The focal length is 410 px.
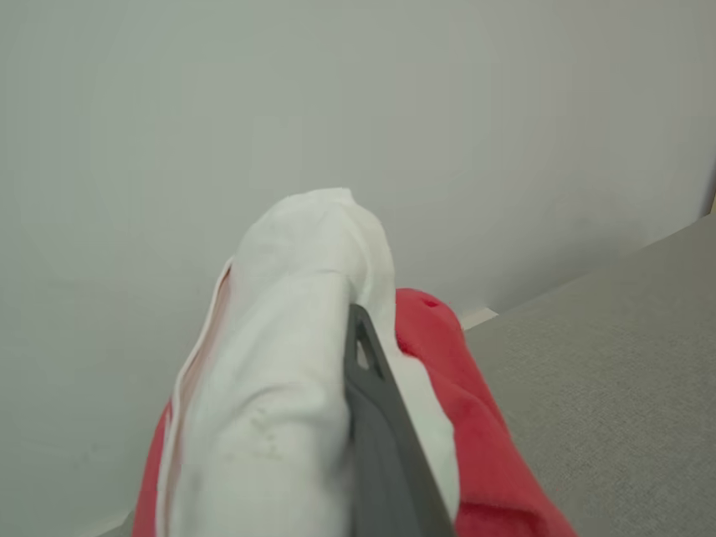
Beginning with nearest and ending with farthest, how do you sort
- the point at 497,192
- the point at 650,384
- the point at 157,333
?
1. the point at 650,384
2. the point at 157,333
3. the point at 497,192

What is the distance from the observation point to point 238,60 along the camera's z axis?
0.40 m

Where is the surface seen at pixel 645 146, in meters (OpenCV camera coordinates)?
(0.467, -0.198, 0.679)

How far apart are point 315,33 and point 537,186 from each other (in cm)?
39.0

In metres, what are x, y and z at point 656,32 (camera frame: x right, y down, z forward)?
(0.427, -0.339, 0.596)

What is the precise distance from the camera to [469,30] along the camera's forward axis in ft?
1.60

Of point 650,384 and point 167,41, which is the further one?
point 167,41

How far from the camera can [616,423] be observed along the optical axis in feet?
0.89

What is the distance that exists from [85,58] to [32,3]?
0.171 feet

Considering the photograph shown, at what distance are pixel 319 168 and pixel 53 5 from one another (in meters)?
0.28

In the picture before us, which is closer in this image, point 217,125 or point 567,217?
point 217,125

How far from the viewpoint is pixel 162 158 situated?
0.41 m

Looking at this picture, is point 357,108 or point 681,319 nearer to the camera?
point 681,319

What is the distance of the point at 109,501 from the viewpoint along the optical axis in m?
0.52

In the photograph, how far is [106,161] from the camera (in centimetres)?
38.5

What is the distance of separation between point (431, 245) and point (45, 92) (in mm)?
466

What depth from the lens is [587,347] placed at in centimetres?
34.8

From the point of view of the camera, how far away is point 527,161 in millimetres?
599

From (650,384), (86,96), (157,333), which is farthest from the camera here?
(157,333)

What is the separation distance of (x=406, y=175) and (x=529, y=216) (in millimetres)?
233

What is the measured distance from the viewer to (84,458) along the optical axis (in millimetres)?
485

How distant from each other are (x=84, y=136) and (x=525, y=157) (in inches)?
21.34

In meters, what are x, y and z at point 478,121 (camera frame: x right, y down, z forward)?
(0.156, -0.190, 0.543)
